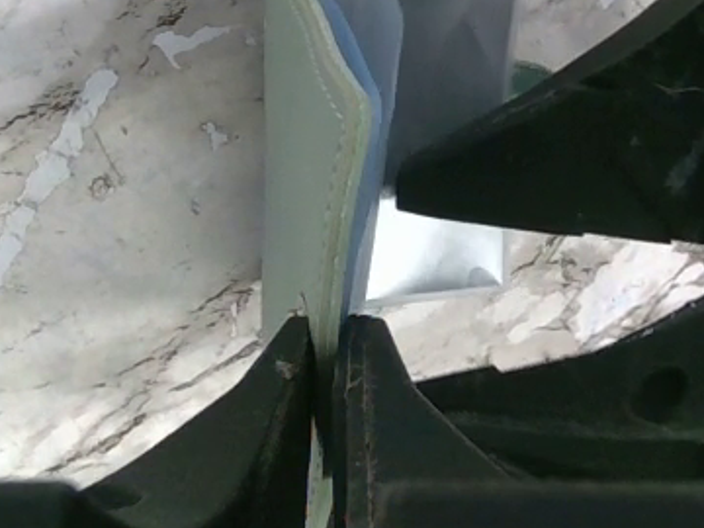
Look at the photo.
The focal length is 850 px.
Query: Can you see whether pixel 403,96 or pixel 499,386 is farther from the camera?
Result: pixel 403,96
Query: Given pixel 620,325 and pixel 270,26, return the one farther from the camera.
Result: pixel 620,325
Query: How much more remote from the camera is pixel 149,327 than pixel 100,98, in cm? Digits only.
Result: 4.0
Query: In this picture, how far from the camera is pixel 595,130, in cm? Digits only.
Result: 18.9
